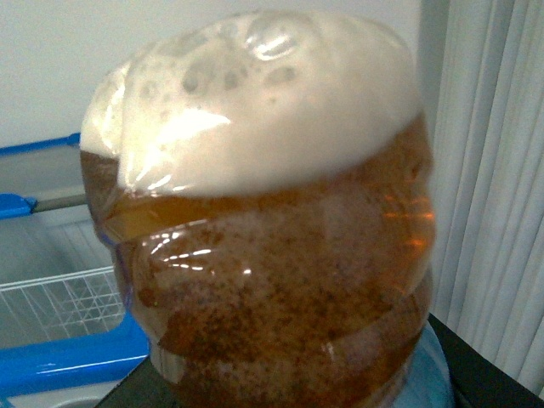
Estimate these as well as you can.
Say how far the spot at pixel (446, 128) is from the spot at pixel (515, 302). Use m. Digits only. 0.279
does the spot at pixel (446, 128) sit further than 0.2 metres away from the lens Yes
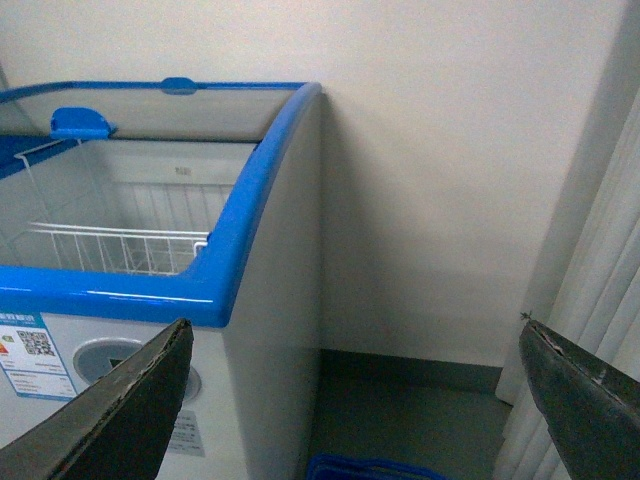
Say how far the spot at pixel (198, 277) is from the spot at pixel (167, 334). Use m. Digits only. 0.212
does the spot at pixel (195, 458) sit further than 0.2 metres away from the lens Yes
